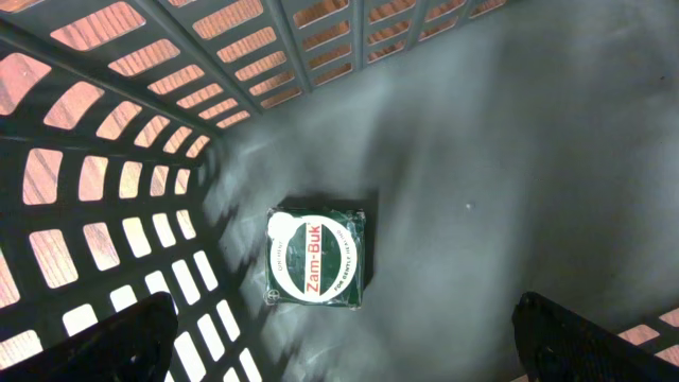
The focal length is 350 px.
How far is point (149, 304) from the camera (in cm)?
8.4
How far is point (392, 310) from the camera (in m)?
0.243
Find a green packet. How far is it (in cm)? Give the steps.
Location: (314, 237)
Opposite edges: (266, 256), (363, 259)
Size in pixels = sqrt((363 - 266)**2 + (259 - 256)**2) = 97 px
Physical size ~ 6.2 cm
Depth = focal length * physical size / size in pixels = 350 * 6.2 / 97 = 22.4 cm
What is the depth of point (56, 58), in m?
0.108
